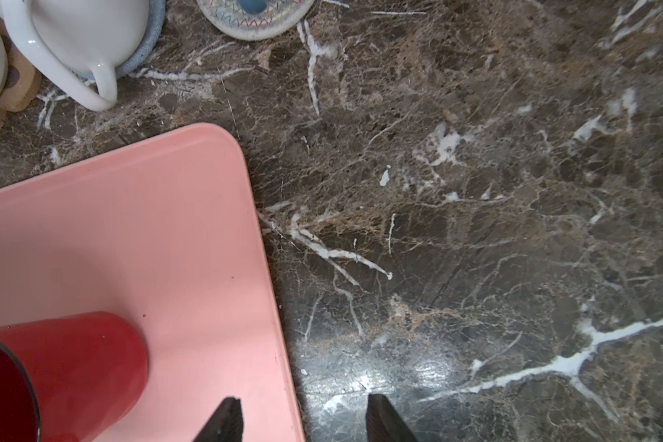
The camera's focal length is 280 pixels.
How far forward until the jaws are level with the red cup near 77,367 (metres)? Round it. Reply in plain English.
For the fingertips to be even with the red cup near 77,367, the arm must advance 0.06 metres.
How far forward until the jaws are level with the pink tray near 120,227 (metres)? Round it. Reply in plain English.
For the fingertips to be even with the pink tray near 120,227, the arm must advance 0.16 metres.
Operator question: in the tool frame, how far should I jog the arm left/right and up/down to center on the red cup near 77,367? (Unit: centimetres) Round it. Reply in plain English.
The alignment correction needed for the red cup near 77,367 in the gripper's frame is 13 centimetres left and 4 centimetres down.
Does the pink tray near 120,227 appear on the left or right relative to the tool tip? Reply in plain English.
Horizontally, the pink tray near 120,227 is offset from the gripper to the left.
